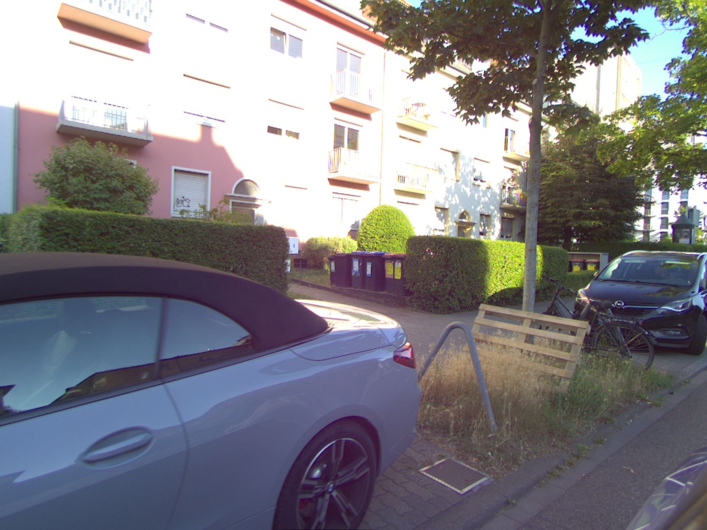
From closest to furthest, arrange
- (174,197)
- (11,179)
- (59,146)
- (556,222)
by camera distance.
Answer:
(59,146), (11,179), (174,197), (556,222)

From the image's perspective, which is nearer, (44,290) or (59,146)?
(44,290)

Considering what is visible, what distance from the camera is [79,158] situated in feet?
30.5

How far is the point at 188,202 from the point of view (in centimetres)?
1397

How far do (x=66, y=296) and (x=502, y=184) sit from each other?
2741 centimetres

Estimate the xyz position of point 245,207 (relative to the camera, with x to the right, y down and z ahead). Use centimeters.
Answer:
(-390, -200, 1565)

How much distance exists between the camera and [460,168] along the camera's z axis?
77.8 feet

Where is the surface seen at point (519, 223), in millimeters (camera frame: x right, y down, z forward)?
(10360, -2495, 28109)

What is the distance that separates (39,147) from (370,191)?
1225cm

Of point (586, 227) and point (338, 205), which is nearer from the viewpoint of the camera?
point (338, 205)

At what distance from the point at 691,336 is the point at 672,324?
37 cm

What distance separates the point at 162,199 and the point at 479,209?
17555mm

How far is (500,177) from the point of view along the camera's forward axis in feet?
86.3

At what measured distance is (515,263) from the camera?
11981mm

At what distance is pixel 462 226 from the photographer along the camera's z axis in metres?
24.6

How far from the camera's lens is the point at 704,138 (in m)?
17.3

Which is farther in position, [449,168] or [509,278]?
[449,168]

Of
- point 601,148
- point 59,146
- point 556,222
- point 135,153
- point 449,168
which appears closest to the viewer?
point 59,146

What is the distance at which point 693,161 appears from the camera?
1707 centimetres

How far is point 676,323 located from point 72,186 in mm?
11483

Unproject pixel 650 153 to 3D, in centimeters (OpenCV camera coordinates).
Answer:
(1041, -380, 1602)

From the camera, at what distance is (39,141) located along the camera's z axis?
435 inches

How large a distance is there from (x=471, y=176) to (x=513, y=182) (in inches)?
184
